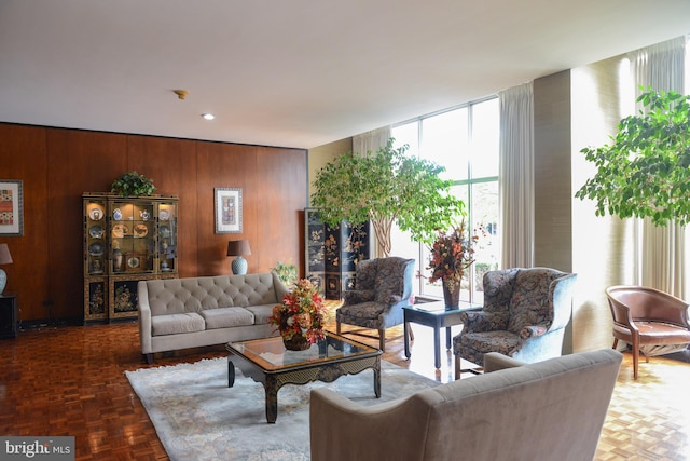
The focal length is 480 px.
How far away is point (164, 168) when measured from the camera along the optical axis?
799 centimetres

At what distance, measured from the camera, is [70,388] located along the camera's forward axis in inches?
169

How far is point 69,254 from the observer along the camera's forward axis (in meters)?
7.29

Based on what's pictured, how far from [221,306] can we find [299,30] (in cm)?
350

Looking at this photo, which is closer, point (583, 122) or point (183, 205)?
point (583, 122)

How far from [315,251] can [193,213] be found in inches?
92.1

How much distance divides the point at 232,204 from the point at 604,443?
22.5 ft

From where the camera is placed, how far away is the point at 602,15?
3.57 meters

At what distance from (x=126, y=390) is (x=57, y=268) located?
153 inches

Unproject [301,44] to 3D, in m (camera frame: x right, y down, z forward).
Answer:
(-0.37, -1.57, 4.10)

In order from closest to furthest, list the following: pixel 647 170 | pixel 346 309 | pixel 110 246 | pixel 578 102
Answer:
pixel 647 170
pixel 578 102
pixel 346 309
pixel 110 246

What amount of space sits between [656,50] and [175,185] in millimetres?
6911

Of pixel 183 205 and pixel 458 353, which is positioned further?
pixel 183 205

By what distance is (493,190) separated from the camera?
23.2 feet

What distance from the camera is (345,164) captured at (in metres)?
6.61

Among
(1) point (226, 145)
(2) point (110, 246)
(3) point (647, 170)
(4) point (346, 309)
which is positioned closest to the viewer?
(3) point (647, 170)

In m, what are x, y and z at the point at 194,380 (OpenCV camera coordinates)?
(-1.38, 1.37, 4.44)

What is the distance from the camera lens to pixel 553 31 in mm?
3865

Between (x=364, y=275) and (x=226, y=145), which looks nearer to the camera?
(x=364, y=275)

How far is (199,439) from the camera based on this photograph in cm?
321

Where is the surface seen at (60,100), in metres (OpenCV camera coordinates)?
(-3.38, -1.54, 5.77)

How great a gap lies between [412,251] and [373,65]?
4622mm

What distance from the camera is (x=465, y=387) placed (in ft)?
5.61
